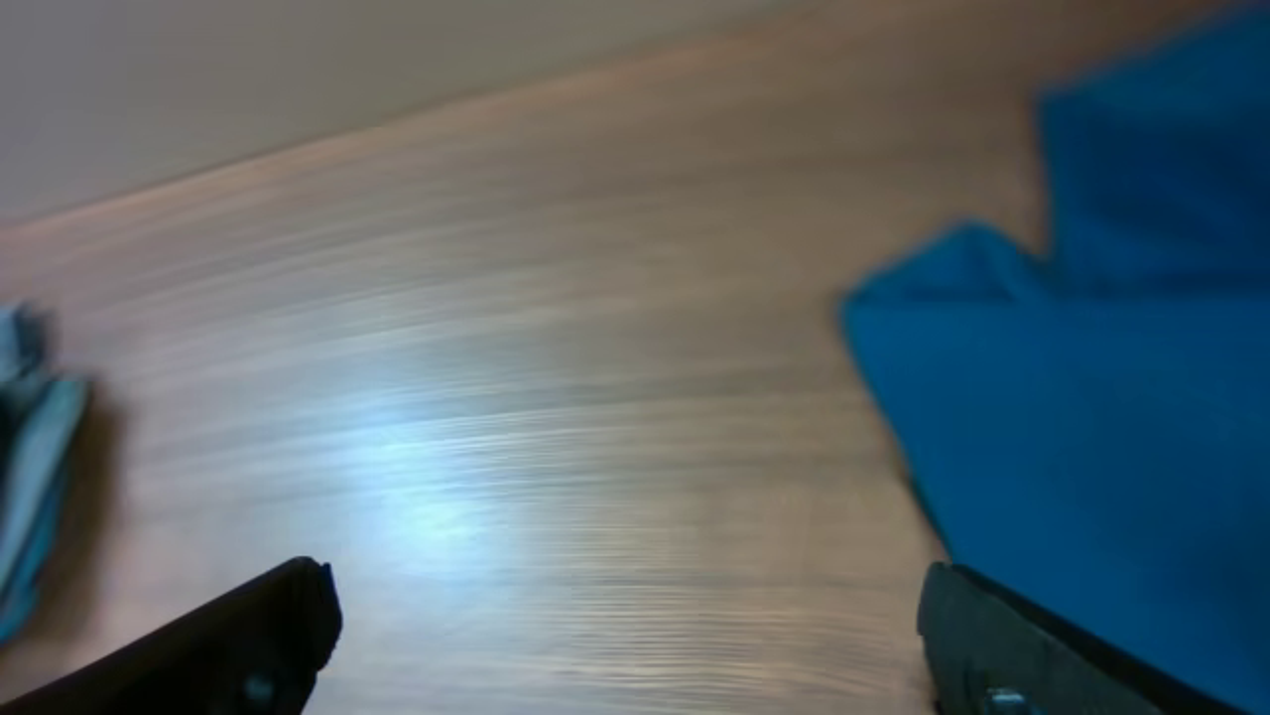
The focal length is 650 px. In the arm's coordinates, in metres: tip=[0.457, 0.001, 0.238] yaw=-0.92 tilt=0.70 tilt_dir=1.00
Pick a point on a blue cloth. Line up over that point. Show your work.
Blue cloth: pixel (1064, 368)
Where the gripper would land: (765, 529)
Gap right in the image ≈ 0.142 m
Gap up in the image ≈ 0.076 m
Image right, in the arm's axes = (cos(yaw), sin(yaw)) = (cos(-0.92), sin(-0.92)) = (0.606, -0.796)
Image up, in the arm's axes = (-sin(yaw), cos(yaw)) = (0.796, 0.606)
Move = gap right · image right + gap up · image up = 0.142 · (0.606, -0.796) + 0.076 · (0.796, 0.606) = (0.147, -0.067) m
New position = tip + move = (0.457, 0.001) + (0.147, -0.067) = (0.604, -0.066) m
Length of the move = √(0.147² + (-0.067)²) = 0.162 m
Lined up before moving (within 0.02 m)? 0.162 ≥ 0.02, so no
